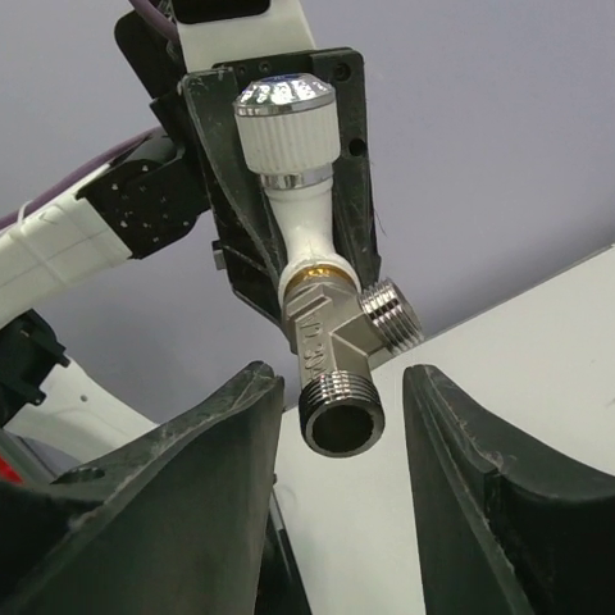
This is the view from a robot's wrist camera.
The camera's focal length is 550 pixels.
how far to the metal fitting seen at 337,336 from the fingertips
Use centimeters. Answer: 1.3 cm away.
